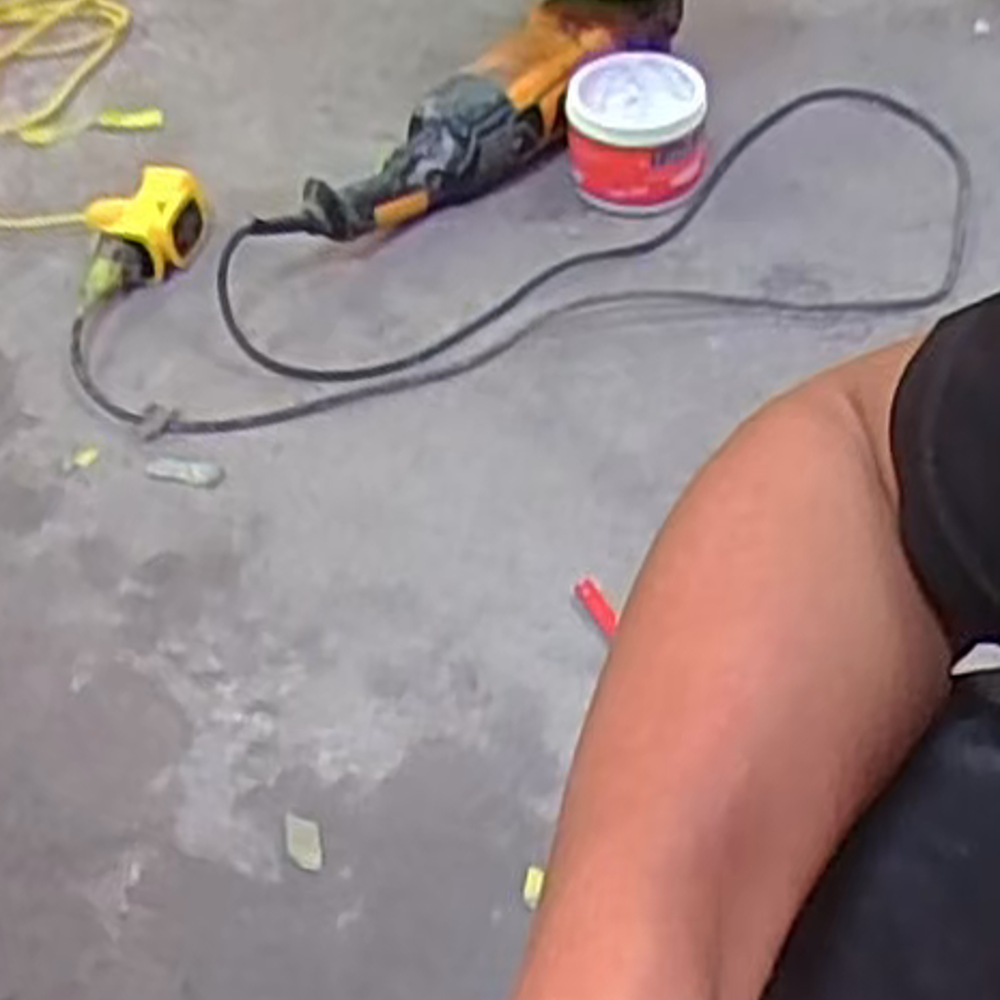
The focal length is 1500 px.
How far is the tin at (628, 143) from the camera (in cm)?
117.7
